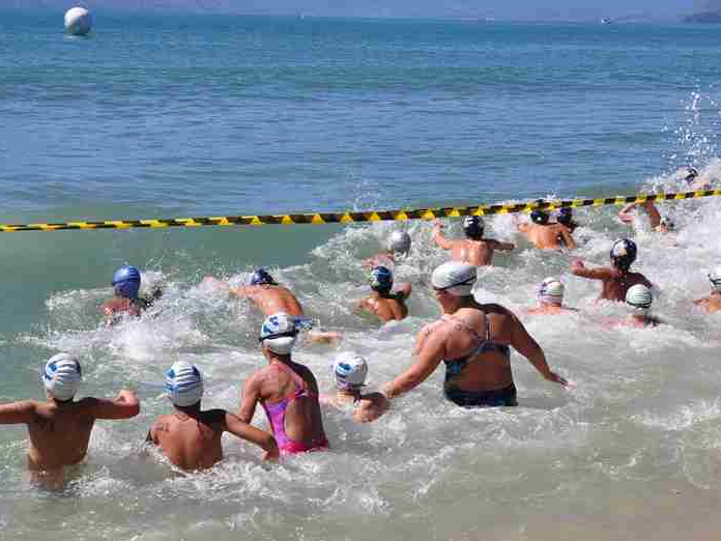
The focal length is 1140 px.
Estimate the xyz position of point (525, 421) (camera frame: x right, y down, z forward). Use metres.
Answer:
(1.18, 1.07, 8.07)

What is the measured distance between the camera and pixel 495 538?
252 inches

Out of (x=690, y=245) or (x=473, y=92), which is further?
(x=473, y=92)

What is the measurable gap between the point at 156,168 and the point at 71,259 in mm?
7796

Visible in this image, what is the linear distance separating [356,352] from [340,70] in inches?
1774

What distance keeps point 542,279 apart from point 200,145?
13202 millimetres

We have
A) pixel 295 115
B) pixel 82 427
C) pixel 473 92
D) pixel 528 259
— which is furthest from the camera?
pixel 473 92

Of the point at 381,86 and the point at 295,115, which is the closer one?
the point at 295,115

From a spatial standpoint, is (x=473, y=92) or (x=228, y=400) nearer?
(x=228, y=400)

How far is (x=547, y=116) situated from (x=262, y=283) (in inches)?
946

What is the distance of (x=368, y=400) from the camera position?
7.60 metres

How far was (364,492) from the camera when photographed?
6.98 m

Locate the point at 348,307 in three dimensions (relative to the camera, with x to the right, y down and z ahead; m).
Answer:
(-0.13, 0.40, 12.26)

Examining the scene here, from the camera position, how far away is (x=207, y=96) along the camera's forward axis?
126 ft

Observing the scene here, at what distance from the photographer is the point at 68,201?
18731 mm

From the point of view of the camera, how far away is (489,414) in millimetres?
7987

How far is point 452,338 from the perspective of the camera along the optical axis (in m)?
7.50

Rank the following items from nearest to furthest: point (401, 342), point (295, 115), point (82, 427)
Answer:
1. point (82, 427)
2. point (401, 342)
3. point (295, 115)

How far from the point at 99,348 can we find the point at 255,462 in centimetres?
371

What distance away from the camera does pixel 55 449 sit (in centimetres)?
699

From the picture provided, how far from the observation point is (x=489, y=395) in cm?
788

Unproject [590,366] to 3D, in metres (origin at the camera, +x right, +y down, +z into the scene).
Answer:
(1.98, 0.82, 9.74)

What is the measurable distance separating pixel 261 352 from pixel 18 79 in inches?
1422
